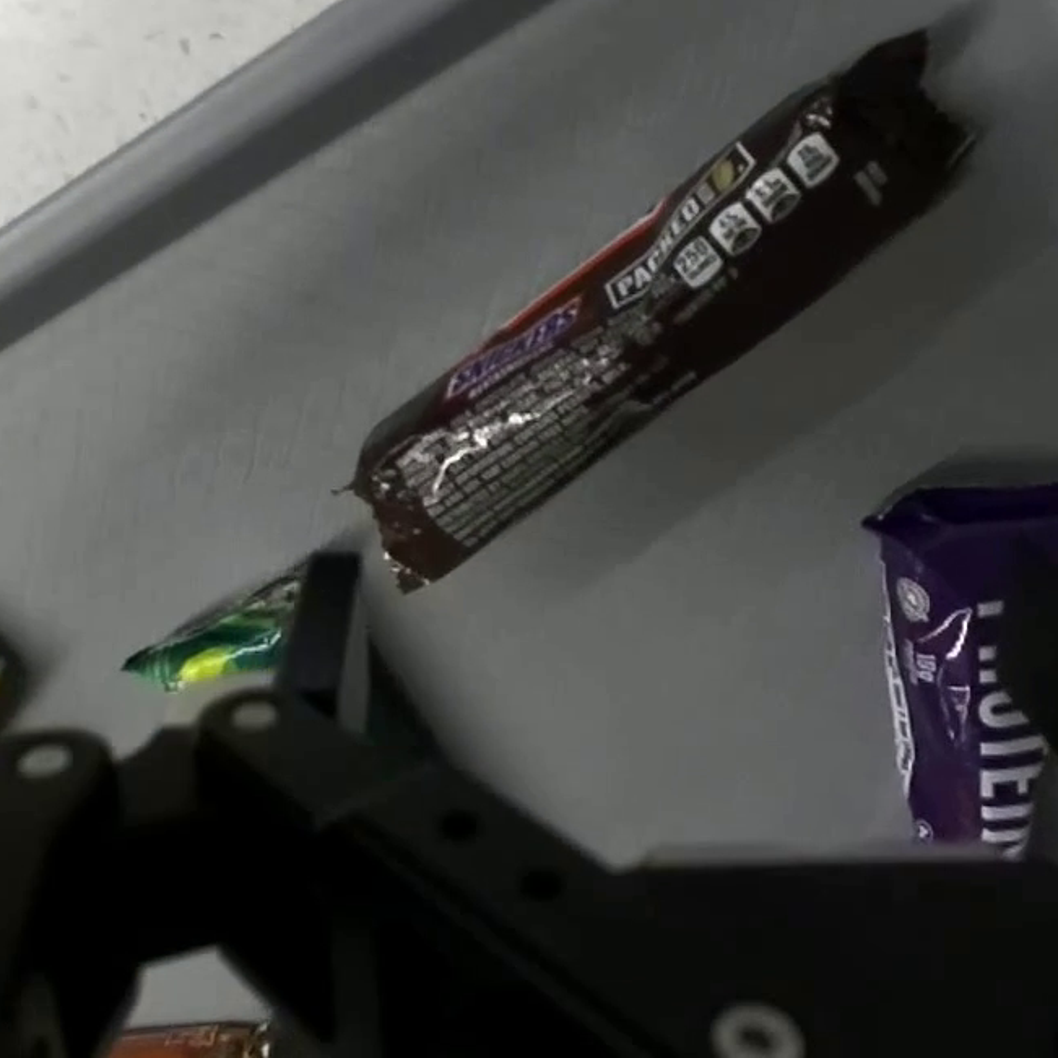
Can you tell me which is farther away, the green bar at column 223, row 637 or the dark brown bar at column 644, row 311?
green bar
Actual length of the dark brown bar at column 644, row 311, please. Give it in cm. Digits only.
13.1
